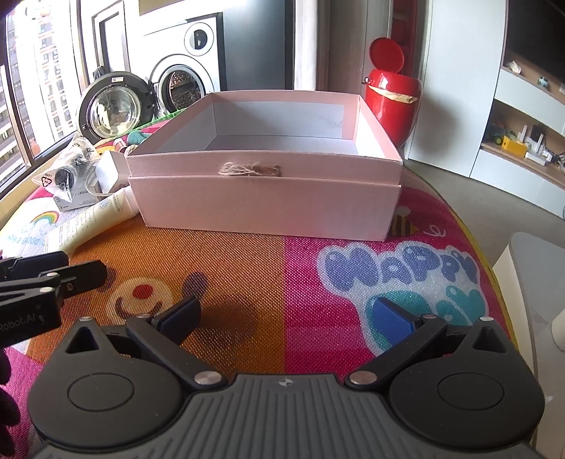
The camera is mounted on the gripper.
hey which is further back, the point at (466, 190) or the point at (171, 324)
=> point at (466, 190)
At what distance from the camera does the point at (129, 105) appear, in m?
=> 1.30
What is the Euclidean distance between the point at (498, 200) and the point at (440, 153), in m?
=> 0.48
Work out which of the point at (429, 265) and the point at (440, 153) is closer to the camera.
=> point at (429, 265)
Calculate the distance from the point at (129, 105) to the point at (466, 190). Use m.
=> 2.13
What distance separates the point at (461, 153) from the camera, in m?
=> 1.29
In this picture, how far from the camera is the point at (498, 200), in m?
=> 1.22
